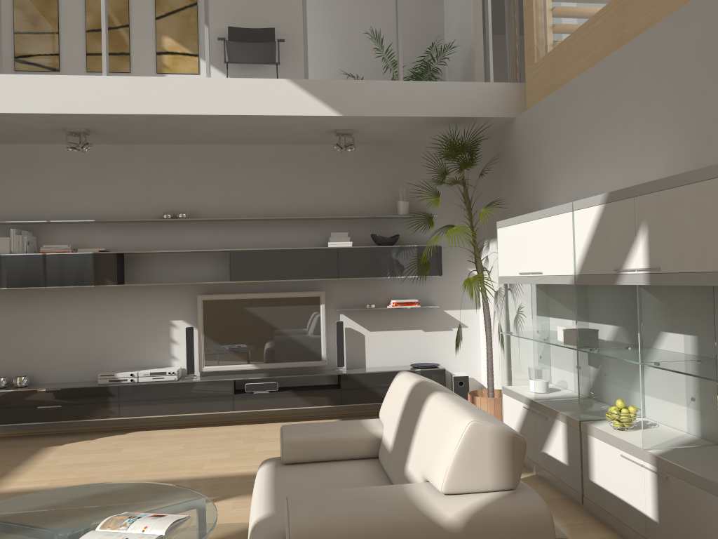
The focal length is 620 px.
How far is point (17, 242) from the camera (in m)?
5.668
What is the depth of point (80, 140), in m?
5.269
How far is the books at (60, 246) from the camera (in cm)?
570.3
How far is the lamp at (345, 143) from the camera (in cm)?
567.2
